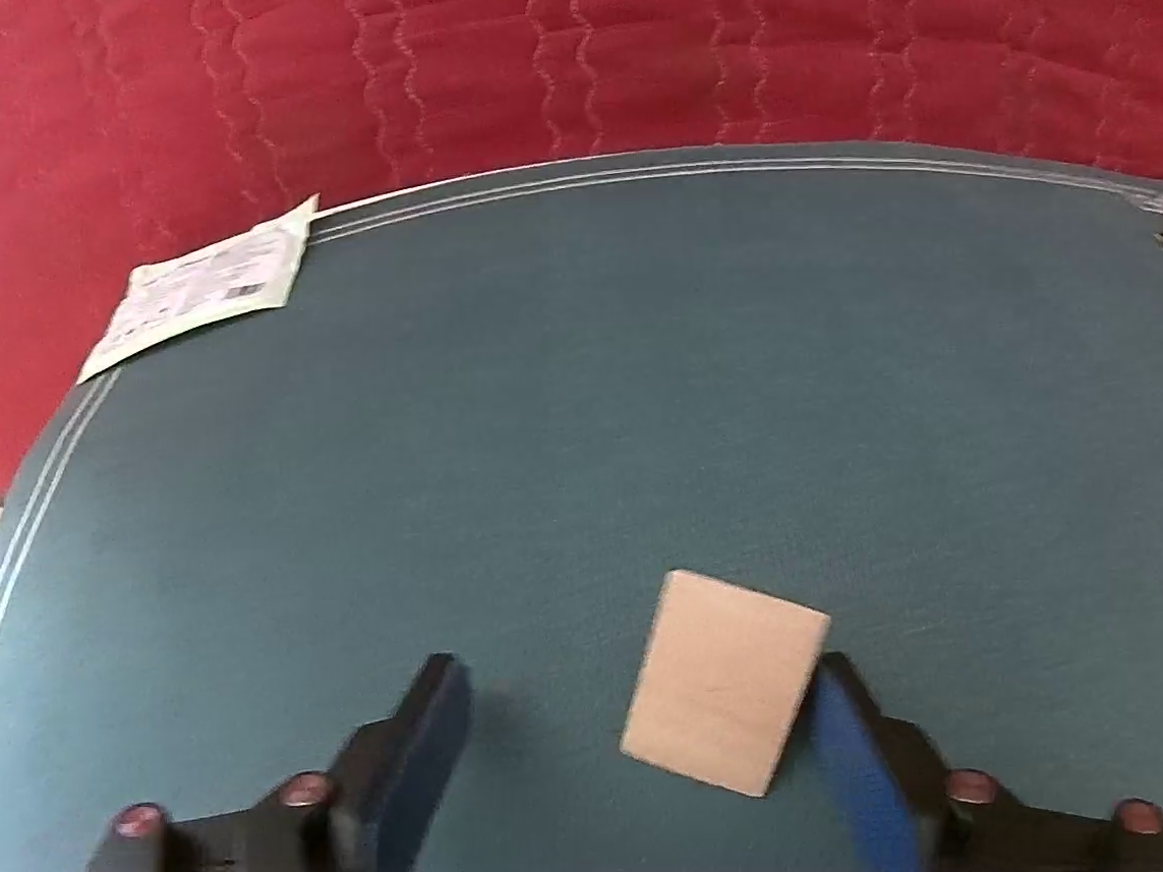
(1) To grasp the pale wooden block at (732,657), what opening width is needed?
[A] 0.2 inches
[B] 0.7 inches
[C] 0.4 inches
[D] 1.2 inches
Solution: [D] 1.2 inches
